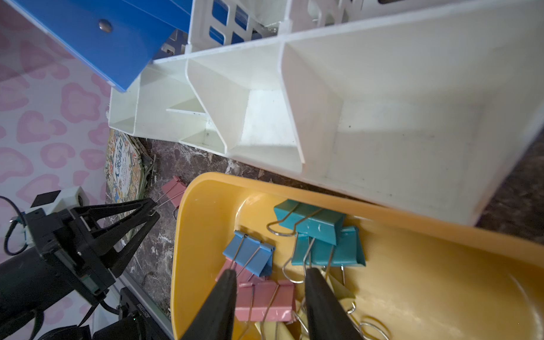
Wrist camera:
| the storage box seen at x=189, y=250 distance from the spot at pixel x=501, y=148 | 21.4 cm |
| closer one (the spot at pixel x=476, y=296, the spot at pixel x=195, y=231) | The spot at pixel x=476, y=296 |
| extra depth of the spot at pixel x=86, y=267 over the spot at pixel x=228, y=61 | 6.4 cm |
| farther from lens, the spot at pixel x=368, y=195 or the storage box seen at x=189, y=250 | The storage box seen at x=189, y=250 |
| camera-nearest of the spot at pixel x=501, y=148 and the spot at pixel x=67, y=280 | The spot at pixel x=501, y=148 |
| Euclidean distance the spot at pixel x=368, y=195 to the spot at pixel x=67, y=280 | 27.4 cm |
